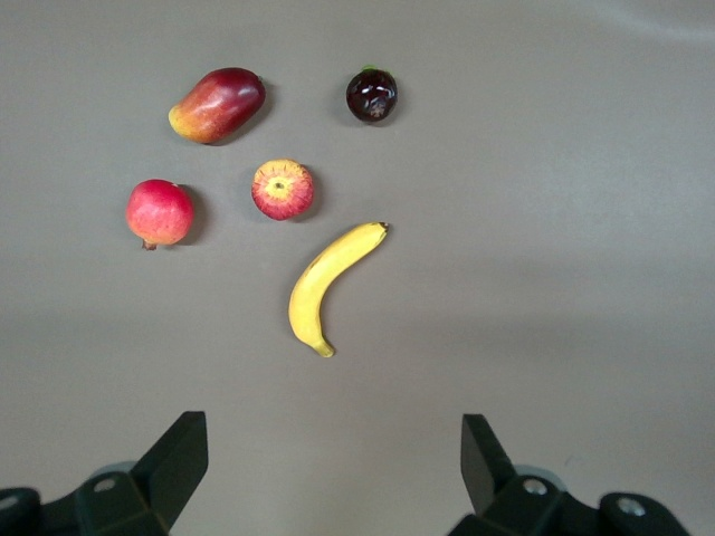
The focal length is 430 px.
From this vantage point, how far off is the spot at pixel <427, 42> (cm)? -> 53.5 cm
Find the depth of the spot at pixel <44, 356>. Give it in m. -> 0.602 m
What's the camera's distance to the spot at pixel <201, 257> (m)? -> 0.578 m
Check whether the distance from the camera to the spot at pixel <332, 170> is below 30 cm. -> No
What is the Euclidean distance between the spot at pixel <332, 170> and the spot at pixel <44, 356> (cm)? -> 48.0 cm
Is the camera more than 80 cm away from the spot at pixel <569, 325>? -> No
